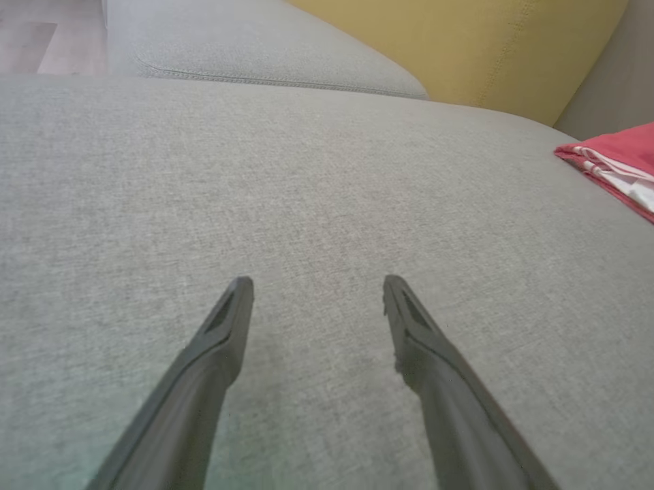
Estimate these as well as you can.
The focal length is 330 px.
Operator: how far behind the point at (x=82, y=96), depth-wise, is the point at (x=199, y=39)? [cm]
Robot: 28.3 cm.
Operator: How far does the point at (x=21, y=392) lie from the point of view of this shot? [cm]
Robot: 7.8 cm.
Operator: Which of these is closer to the viewer: the point at (x=266, y=443) or the point at (x=569, y=318)?
Robot: The point at (x=266, y=443).
Operator: From the camera, how far is the point at (x=445, y=220)? [cm]
Robot: 18.7 cm.
Operator: What is the distance between the point at (x=199, y=39) and the point at (x=569, y=318), measured point to point? [cm]
Robot: 56.2 cm.
Operator: I want to know how far the point at (x=387, y=65) is from the camera. [cm]
Robot: 66.4 cm.
Operator: how far is it the point at (x=21, y=392) to the point at (x=445, y=220)
[cm]
Robot: 18.7 cm.
Operator: I want to know how far the point at (x=266, y=443) is from the point at (x=387, y=65). [cm]
Robot: 71.8 cm.
